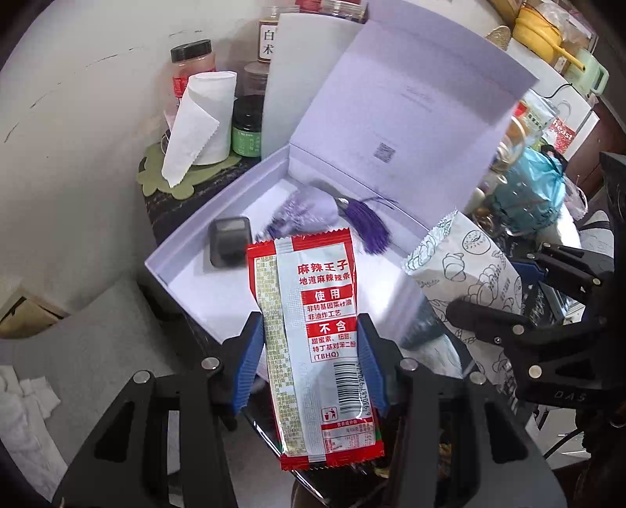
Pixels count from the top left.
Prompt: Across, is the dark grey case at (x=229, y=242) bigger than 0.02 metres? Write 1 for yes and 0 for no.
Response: 1

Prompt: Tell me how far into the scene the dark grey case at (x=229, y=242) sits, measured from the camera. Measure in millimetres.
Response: Its depth is about 255 millimetres.

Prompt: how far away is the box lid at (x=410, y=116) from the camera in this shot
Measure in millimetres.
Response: Roughly 251 millimetres from the viewpoint.

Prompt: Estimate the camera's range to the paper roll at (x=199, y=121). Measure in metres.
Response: 0.257 metres from the camera.

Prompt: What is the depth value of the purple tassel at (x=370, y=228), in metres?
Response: Maybe 0.317 metres.

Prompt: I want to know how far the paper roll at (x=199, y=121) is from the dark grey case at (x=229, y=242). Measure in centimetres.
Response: Best guess: 17.0 centimetres.

